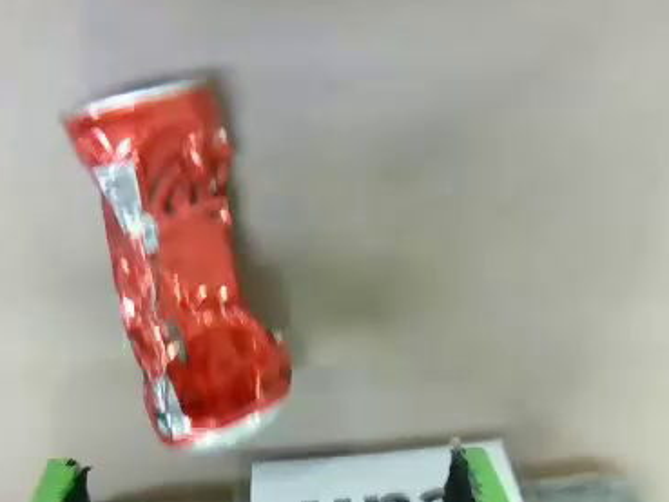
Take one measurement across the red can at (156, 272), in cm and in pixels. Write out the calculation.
Actual span ≈ 4.4 cm
Edges: (114, 284), (234, 250)
Apparent span = √((234 - 114)² + (284 - 250)²) = 125 px
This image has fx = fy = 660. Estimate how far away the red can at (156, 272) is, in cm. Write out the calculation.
Distance = focal length × actual span / apparent span = 660 × 4.4 / 125 = 23.2 cm
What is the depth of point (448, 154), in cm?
23.9
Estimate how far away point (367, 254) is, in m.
0.252
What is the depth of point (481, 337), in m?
0.261
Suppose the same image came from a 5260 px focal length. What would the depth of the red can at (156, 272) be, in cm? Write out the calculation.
Distance = focal length × actual span / apparent span = 5260 × 4.4 / 125 = 185.2 cm
